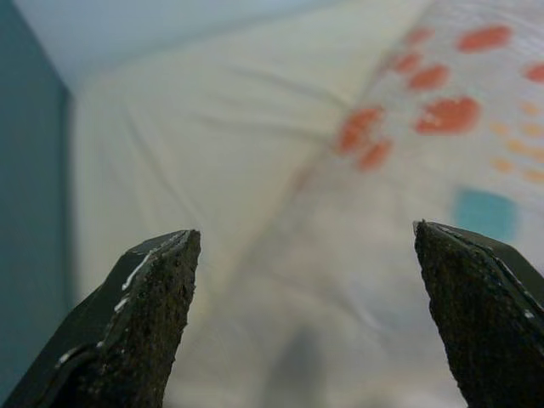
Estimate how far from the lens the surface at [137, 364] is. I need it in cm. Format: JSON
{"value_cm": 6.7}
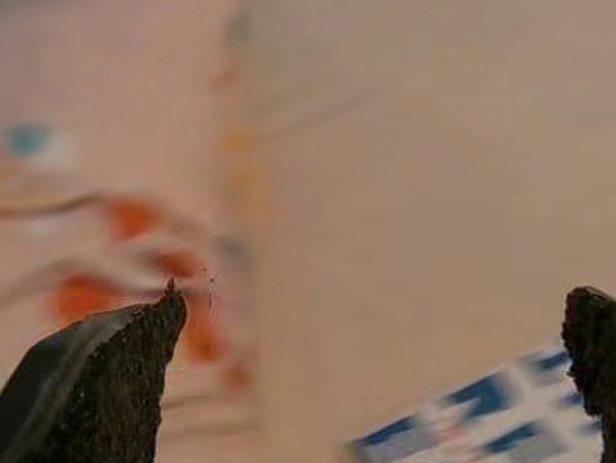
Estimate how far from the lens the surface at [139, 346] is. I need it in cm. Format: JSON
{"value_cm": 9.0}
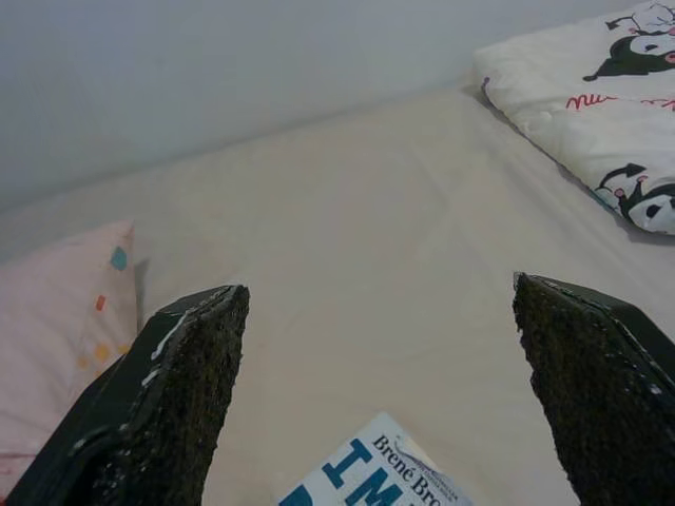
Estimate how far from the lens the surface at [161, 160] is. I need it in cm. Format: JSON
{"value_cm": 89.5}
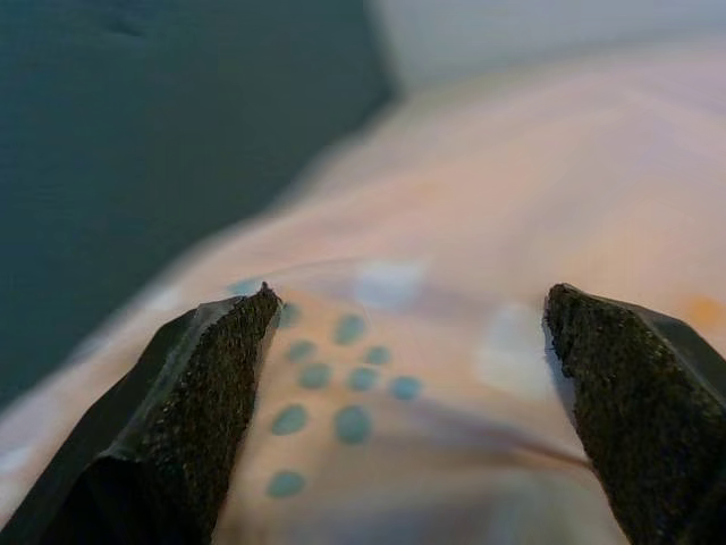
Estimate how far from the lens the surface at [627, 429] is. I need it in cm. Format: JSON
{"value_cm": 7.4}
